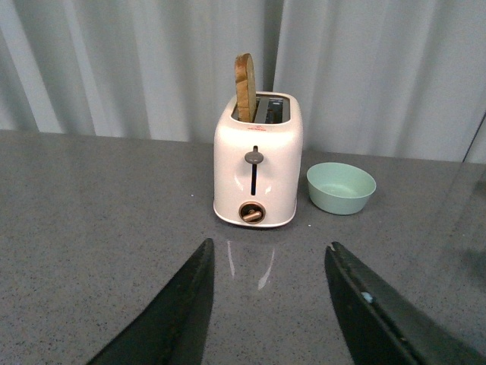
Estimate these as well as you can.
<question>How far is the bread slice in front of your fingers, counting only the gripper's forward direction (m)? Number only.</question>
<answer>0.396</answer>
<question>How far laterally do the gripper fingers have to travel to be aligned with the bread slice (m)?</question>
<answer>left by 0.006</answer>
<question>In the wrist camera's image, what's the vertical gap between the bread slice and the gripper's pointing direction (m)?</question>
<answer>up by 0.005</answer>
